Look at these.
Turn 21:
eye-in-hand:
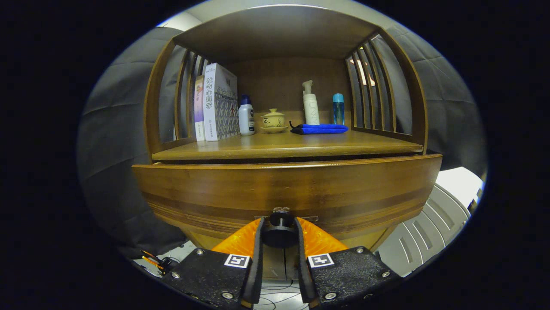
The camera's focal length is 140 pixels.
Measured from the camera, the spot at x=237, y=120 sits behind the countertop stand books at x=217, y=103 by 14 cm.
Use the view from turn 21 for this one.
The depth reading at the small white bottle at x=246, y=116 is 36 cm.
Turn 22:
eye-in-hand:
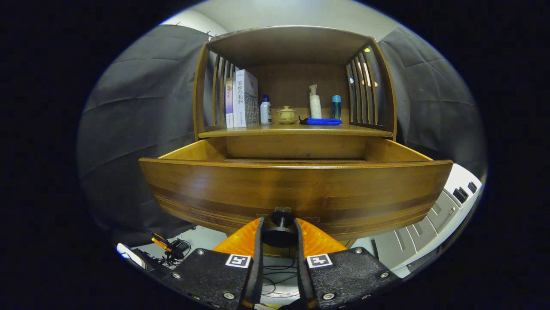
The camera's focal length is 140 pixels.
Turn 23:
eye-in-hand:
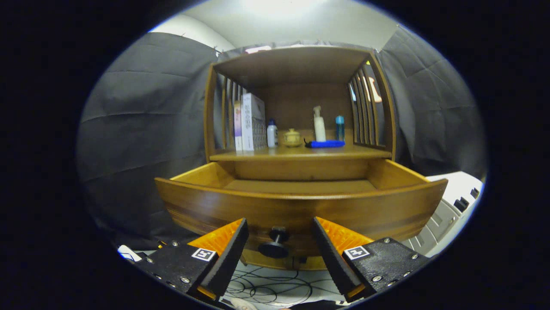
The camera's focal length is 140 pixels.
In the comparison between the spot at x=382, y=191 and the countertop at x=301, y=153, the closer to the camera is the spot at x=382, y=191.
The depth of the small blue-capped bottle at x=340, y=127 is 53 cm.
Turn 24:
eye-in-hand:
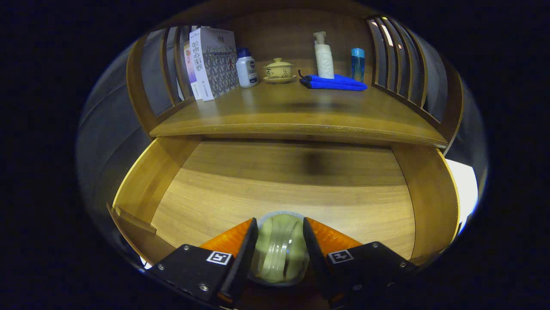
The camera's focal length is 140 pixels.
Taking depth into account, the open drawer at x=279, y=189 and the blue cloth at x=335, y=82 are 27 cm apart.
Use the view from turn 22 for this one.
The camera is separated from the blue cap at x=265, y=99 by 49 cm.
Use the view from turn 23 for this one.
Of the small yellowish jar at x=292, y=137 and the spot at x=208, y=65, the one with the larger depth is the spot at x=208, y=65.
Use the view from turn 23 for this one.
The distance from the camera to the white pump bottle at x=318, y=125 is 56 cm.
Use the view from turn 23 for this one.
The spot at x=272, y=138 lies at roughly 56 cm from the camera.
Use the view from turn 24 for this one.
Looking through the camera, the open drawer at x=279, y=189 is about 22 cm away.
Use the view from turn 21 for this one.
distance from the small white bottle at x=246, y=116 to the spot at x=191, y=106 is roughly 17 cm
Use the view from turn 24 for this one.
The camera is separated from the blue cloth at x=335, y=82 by 23 cm.
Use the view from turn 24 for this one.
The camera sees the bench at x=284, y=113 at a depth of 16 cm.
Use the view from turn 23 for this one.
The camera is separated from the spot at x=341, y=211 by 14 cm.
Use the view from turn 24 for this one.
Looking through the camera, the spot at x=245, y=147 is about 31 cm away.
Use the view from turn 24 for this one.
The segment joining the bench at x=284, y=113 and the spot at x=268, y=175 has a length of 13 cm.
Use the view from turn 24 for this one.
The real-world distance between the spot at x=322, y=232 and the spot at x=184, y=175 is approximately 29 cm.
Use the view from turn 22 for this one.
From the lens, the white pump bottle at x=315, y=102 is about 51 cm away.
